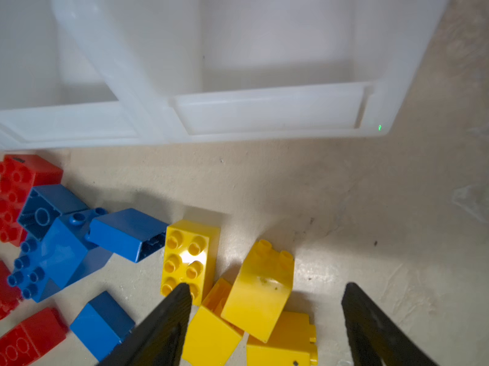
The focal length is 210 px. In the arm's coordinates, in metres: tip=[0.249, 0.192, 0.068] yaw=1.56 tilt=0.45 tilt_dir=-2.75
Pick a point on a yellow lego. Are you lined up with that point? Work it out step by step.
Yellow lego: at (263, 285)
Going straight down, the gripper lands at: (275, 261)
Error right in the picture ≈ -0.007 m
Error up in the picture ≈ -0.010 m
Picture right, in the arm's axes = (cos(yaw), sin(yaw)) = (cos(1.56), sin(1.56)) = (0.011, 1.000)
Picture up, in the arm's axes = (-sin(yaw), cos(yaw)) = (-1.000, 0.011)
Move = error right · picture right + error up · picture up = -0.007 · (0.011, 1.000) + (-0.010) · (-1.000, 0.011) = (0.010, -0.007) m
Target = tip + move = (0.249, 0.192) + (0.010, -0.007) = (0.259, 0.185) m
Length of the move = √(0.010² + (-0.007)²) = 0.012 m
Lined up (within 0.02 m)? 0.012 < 0.02, so yes
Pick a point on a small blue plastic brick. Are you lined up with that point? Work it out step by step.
Small blue plastic brick: at (102, 325)
Going straight down, the gripper lands at: (275, 261)
Error right in the picture ≈ -0.141 m
Error up in the picture ≈ -0.063 m
Picture right, in the arm's axes = (cos(yaw), sin(yaw)) = (cos(1.56), sin(1.56)) = (0.011, 1.000)
Picture up, in the arm's axes = (-sin(yaw), cos(yaw)) = (-1.000, 0.011)
Move = error right · picture right + error up · picture up = -0.141 · (0.011, 1.000) + (-0.063) · (-1.000, 0.011) = (0.061, -0.142) m
Target = tip + move = (0.249, 0.192) + (0.061, -0.142) = (0.310, 0.050) m
Length of the move = √(0.061² + (-0.142)²) = 0.155 m
Lined up (within 0.02 m)? 0.155 ≥ 0.02, so no
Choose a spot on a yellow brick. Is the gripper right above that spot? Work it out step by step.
Yellow brick: at (212, 338)
Going straight down, the gripper lands at: (275, 261)
Error right in the picture ≈ -0.040 m
Error up in the picture ≈ -0.045 m
Picture right, in the arm's axes = (cos(yaw), sin(yaw)) = (cos(1.56), sin(1.56)) = (0.011, 1.000)
Picture up, in the arm's axes = (-sin(yaw), cos(yaw)) = (-1.000, 0.011)
Move = error right · picture right + error up · picture up = -0.040 · (0.011, 1.000) + (-0.045) · (-1.000, 0.011) = (0.045, -0.040) m
Target = tip + move = (0.249, 0.192) + (0.045, -0.040) = (0.294, 0.152) m
Length of the move = √(0.045² + (-0.040)²) = 0.060 m
Lined up (within 0.02 m)? 0.060 ≥ 0.02, so no
